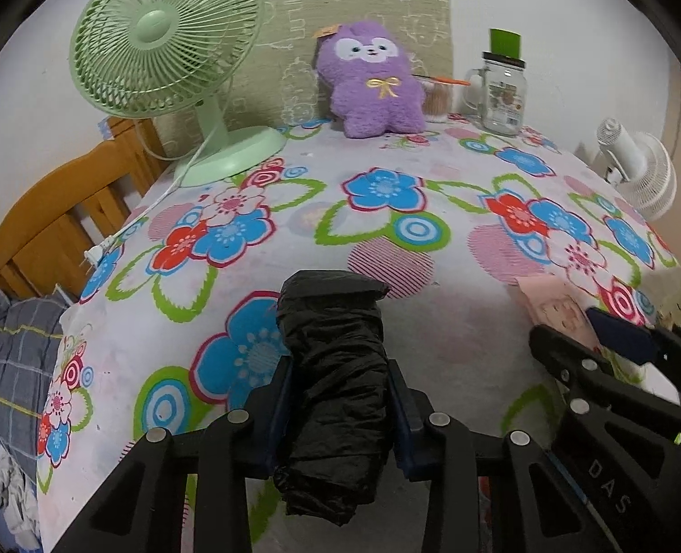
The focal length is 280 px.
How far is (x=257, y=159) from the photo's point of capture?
319mm

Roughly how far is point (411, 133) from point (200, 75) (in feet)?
0.918

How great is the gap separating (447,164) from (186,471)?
1.056ft

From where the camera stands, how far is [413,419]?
7.3 centimetres

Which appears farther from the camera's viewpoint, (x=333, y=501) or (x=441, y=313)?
(x=441, y=313)

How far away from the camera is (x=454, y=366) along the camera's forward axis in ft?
0.402

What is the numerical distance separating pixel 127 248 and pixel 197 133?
0.955 feet

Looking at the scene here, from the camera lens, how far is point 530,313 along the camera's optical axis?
0.444ft

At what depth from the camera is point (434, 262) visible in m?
0.171

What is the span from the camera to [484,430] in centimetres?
9.8

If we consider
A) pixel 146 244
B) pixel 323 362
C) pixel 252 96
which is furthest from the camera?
pixel 252 96

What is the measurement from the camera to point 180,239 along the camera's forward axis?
224mm

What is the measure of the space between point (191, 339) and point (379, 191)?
0.190 metres

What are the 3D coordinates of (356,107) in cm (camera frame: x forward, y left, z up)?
(31.6, -2.1, 22.2)

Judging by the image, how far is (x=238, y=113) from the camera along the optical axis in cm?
40.4

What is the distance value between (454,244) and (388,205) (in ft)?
0.219

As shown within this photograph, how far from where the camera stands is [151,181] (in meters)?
0.401

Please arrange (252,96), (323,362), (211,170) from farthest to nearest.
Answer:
1. (252,96)
2. (211,170)
3. (323,362)

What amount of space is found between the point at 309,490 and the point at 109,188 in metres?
0.609

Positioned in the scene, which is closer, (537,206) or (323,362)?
(323,362)

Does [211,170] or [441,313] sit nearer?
[441,313]

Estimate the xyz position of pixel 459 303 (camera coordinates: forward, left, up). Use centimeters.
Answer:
(14.8, -6.7, -1.5)

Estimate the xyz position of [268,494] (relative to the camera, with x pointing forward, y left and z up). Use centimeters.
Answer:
(8.9, 3.1, -9.2)
